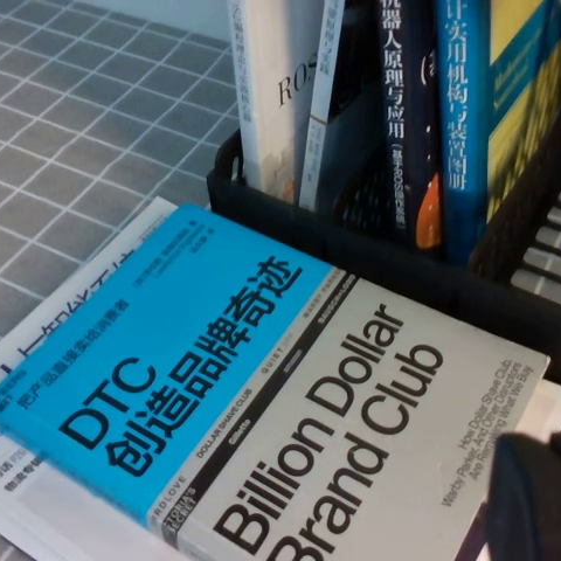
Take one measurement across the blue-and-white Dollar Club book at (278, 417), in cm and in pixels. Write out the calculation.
Real size ≈ 23.4 cm
Endpoints: (63, 325), (480, 504)
Apparent size = √((480 - 63)² + (504 - 325)²) = 454 px
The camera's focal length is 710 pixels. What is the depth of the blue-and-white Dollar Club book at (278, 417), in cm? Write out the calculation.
Distance = focal length · real size / apparent size = 710 · 23.4 / 454 = 36.6 cm
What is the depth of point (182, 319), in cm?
39.4
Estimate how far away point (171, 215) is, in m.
0.443
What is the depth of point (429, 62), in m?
0.364
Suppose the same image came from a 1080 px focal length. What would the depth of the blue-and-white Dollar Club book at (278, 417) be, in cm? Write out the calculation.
Distance = focal length · real size / apparent size = 1080 · 23.4 / 454 = 55.7 cm
